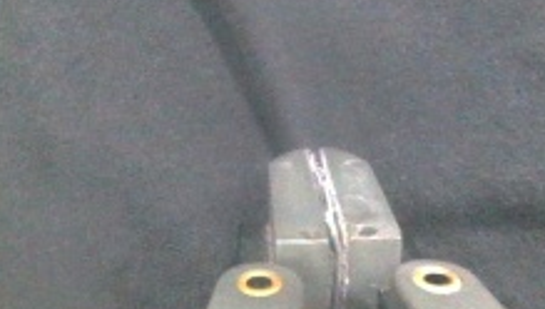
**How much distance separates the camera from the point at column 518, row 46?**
0.167 m.

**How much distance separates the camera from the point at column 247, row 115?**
0.152 m.

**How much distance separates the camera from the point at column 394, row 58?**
0.164 m.

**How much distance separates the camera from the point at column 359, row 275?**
0.083 m.

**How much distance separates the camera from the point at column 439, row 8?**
0.172 m.

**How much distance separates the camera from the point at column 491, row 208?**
0.135 m.

